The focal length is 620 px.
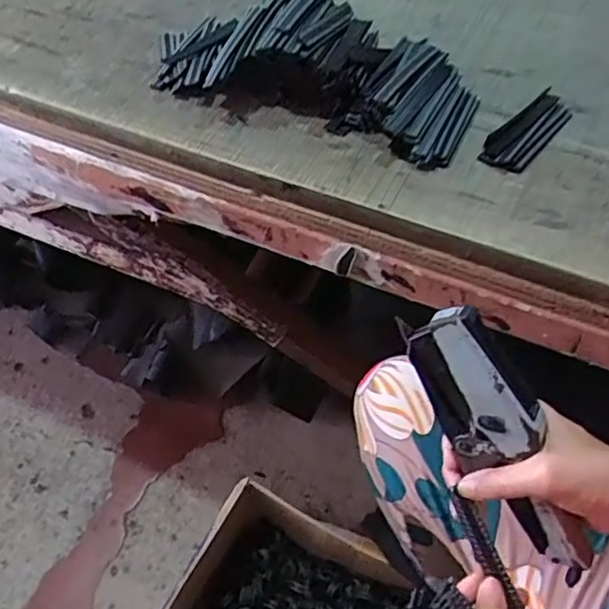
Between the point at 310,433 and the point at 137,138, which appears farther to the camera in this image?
the point at 310,433

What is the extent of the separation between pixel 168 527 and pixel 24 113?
0.83 meters

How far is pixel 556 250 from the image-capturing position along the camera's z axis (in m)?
0.45

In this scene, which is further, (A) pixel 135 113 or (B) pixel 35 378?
(B) pixel 35 378

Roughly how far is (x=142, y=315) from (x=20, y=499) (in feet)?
1.41

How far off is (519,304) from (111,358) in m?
1.06

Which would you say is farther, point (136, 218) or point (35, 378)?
point (35, 378)

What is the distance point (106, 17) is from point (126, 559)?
2.992 feet

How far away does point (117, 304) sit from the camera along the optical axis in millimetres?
1347

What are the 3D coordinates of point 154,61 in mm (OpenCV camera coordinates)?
(-146, -237, 605)

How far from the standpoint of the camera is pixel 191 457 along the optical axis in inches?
48.21

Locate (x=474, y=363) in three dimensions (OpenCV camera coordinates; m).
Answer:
(0.101, 0.035, 0.370)

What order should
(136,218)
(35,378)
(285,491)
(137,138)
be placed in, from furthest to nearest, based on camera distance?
(35,378) > (285,491) > (136,218) > (137,138)

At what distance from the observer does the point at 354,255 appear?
0.51 m

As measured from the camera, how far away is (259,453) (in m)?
1.24

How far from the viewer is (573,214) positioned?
0.47 m

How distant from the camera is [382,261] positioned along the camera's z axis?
50.4 cm

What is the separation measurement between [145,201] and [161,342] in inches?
28.88

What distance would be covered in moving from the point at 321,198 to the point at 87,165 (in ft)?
0.80

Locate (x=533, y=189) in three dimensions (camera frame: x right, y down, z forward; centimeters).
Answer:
(18.2, -9.1, 49.4)

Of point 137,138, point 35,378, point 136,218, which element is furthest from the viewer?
point 35,378

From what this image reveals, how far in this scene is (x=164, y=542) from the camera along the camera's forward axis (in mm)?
1152

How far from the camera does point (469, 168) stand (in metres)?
0.51
